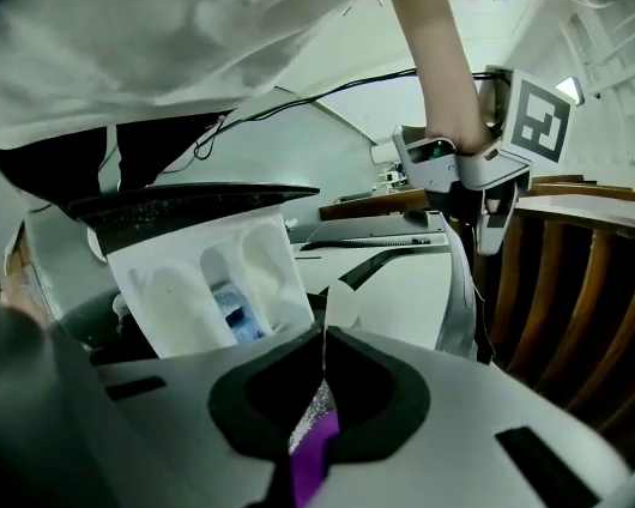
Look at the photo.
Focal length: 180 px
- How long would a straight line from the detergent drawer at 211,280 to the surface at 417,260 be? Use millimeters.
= 508
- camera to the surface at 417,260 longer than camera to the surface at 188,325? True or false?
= True
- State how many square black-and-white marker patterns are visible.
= One
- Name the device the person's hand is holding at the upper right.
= A hand-held gripper
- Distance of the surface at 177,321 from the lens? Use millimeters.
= 137
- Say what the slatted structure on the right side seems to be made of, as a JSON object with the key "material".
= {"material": "wood"}
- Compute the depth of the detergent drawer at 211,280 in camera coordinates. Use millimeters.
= 159
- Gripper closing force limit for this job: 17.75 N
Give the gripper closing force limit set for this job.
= 17.75 N
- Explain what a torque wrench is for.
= A torque wrench tightens a nut or bolt to a chosen torque.
